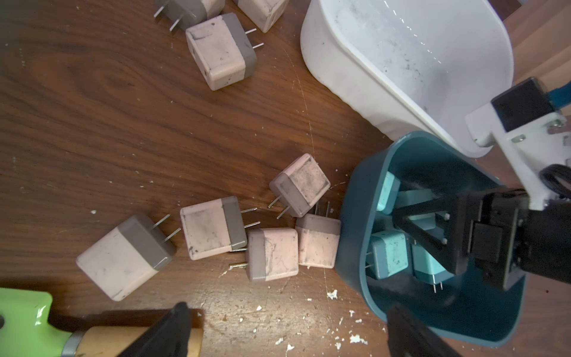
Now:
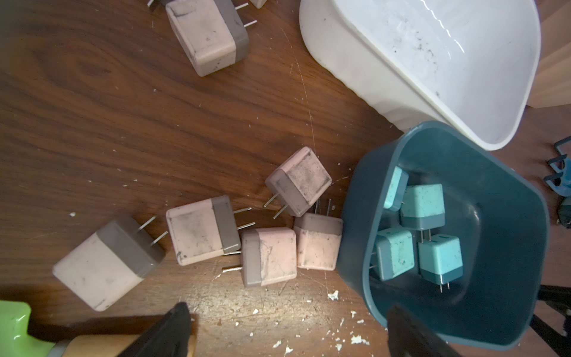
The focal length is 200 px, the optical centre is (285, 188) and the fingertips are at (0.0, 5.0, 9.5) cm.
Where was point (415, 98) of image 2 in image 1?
[404, 111]
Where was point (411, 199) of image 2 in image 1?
[403, 203]
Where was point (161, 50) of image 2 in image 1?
[179, 67]
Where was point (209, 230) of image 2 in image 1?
[219, 227]
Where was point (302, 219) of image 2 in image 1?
[303, 219]
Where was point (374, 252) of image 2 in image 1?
[369, 252]
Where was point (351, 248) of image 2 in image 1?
[349, 248]
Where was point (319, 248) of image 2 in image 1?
[319, 247]
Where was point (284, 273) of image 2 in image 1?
[286, 269]
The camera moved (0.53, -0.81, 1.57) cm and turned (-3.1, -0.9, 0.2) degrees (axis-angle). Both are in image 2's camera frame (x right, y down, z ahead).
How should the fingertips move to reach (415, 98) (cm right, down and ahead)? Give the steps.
In image 1: (404, 111)
Lens distortion: small
Corrected for the turn = (404, 111) rotated by (3.1, 0.9, -0.2) degrees = (411, 97)
Parallax in x = 411 - 415 = -4 px, too small to triangulate
Estimated depth: about 16.7 cm
Right of the camera: about 10.9 cm
Down from the camera: about -7.1 cm
Offset = (right, down, depth) - fingertips = (10.9, -7.1, 16.7) - (0.0, 5.0, 9.5) = (10.9, -12.1, 7.2) cm
Between the fingers? no
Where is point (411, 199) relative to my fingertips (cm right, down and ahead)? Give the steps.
In image 1: (403, 203)
Lens distortion: small
Corrected for the turn = (403, 203) rotated by (3.1, 0.9, -0.2) degrees = (407, 192)
Parallax in y = 192 - 199 = -7 px, too small to triangulate
Estimated depth: about 21.9 cm
Right of the camera = (x - centre x) * depth / focal length = (411 - 285) * 21.9 / 200 = 13.8 cm
Down from the camera = (y - centre y) * depth / focal length = (199 - 188) * 21.9 / 200 = 1.2 cm
Offset = (right, down, depth) - fingertips = (13.8, 1.2, 21.9) - (0.0, 5.0, 9.5) = (13.8, -3.8, 12.4) cm
Between the fingers? no
